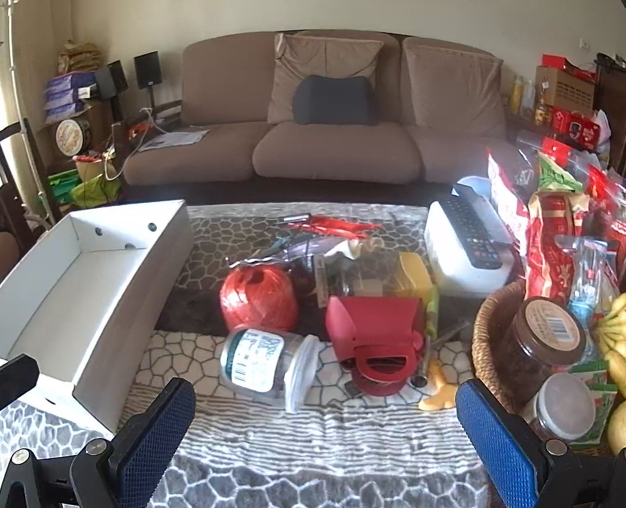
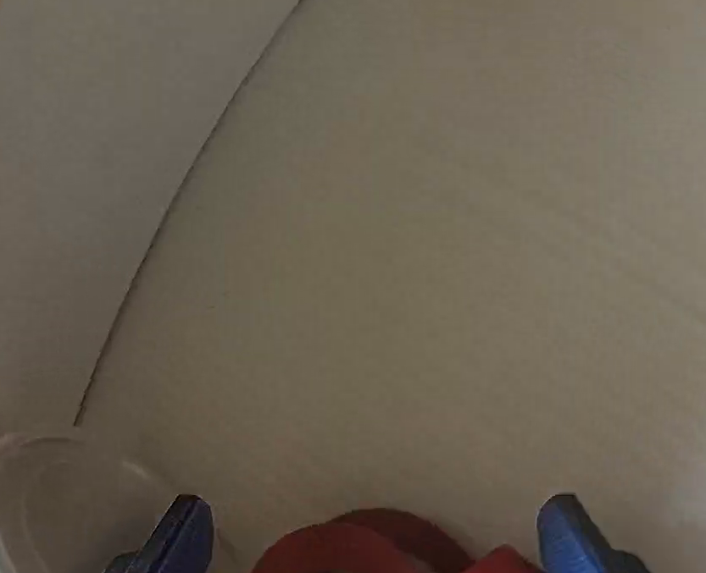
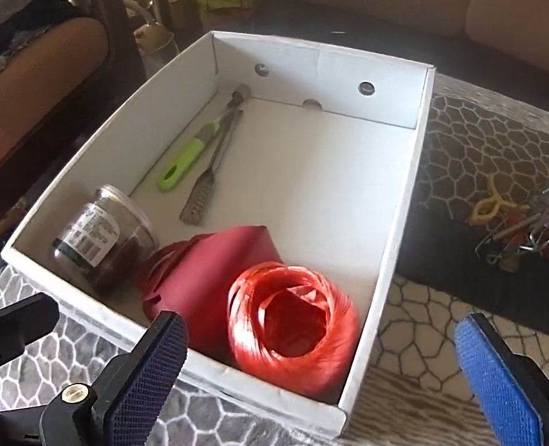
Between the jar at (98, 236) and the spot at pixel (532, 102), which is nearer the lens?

the jar at (98, 236)

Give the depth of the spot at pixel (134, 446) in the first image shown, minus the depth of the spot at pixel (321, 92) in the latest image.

-43.2 cm

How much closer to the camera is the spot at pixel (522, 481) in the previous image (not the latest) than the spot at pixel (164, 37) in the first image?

132.9 cm

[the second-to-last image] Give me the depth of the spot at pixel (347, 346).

15.7 cm

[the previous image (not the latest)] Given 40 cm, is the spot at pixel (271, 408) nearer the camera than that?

yes

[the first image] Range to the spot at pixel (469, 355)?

37.7 cm

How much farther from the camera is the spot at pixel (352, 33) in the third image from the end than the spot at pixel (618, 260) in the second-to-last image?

123.6 cm

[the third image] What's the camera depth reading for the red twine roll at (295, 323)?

27.1 cm

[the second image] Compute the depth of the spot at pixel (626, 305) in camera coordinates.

13.1 cm

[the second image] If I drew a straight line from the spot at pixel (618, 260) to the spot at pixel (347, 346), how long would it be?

8.4 cm

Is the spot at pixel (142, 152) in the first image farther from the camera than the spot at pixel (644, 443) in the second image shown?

yes

